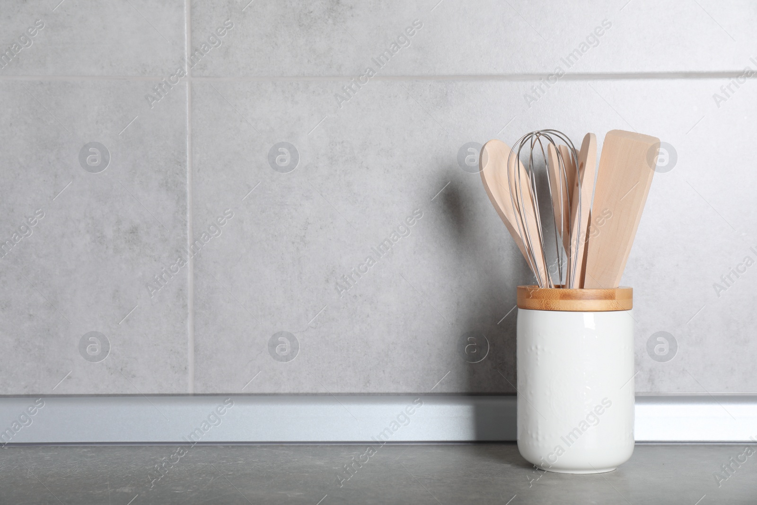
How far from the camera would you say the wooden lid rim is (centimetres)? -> Approximately 60.7 cm.
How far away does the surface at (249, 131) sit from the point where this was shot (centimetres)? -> Approximately 74.2 cm.
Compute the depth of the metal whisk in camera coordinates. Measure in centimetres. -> Approximately 66.0 cm.
